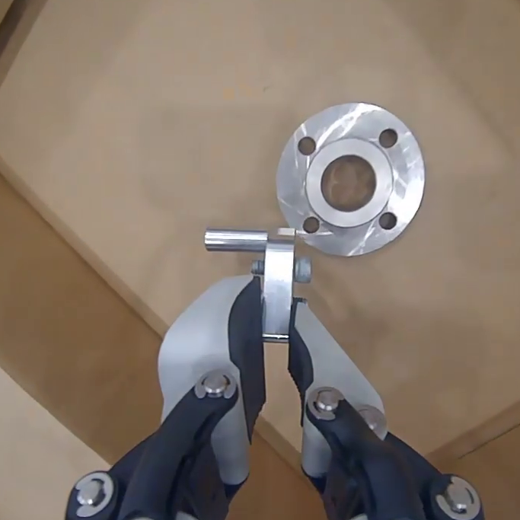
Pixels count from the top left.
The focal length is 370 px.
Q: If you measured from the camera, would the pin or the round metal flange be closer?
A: the pin
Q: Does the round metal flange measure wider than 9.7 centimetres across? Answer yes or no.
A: no
